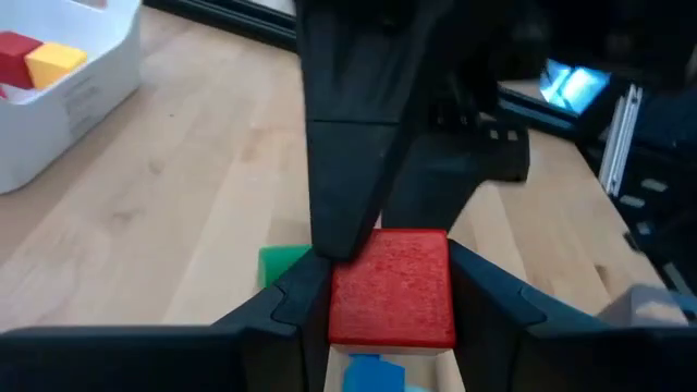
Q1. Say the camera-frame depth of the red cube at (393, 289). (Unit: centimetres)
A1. 8.5

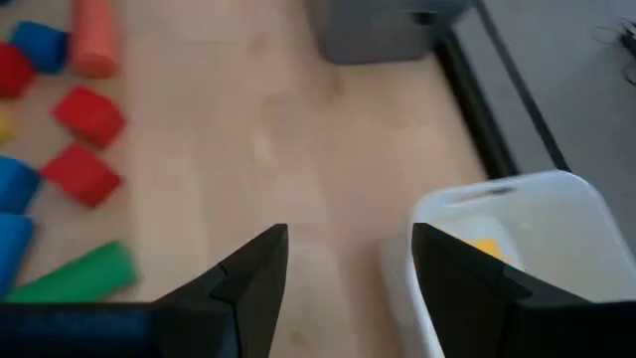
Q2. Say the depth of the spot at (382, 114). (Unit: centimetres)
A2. 30.4

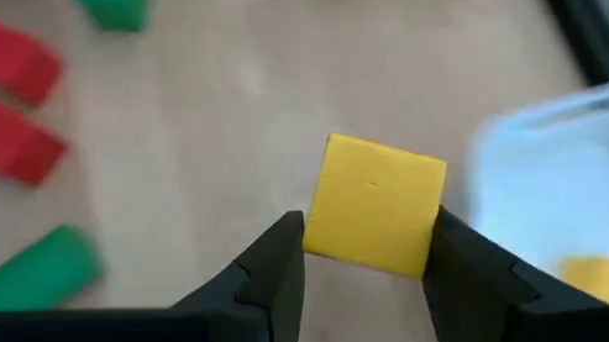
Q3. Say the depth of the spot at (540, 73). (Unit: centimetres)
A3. 24.2

